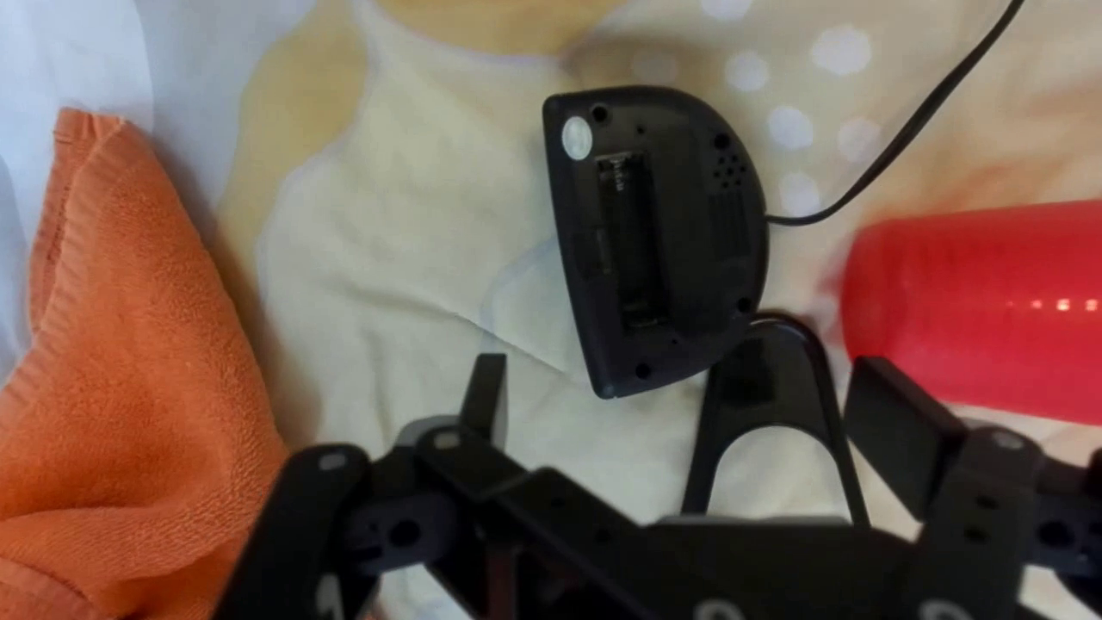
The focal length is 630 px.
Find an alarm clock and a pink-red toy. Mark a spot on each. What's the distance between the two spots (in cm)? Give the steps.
Alarm clock: pixel (698, 206), depth ≈ 20.5 cm
Pink-red toy: pixel (973, 310), depth ≈ 18.3 cm
Gap across the image ≈ 8.2 cm
Depth gap = 20.5 − 18.3 = 2.2 cm
Distance = √(gap across the image² + depth gap²) = √(8.2² + 2.2²) = 8.5 cm
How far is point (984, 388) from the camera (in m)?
0.19
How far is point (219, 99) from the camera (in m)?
0.24
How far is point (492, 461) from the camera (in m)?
0.11
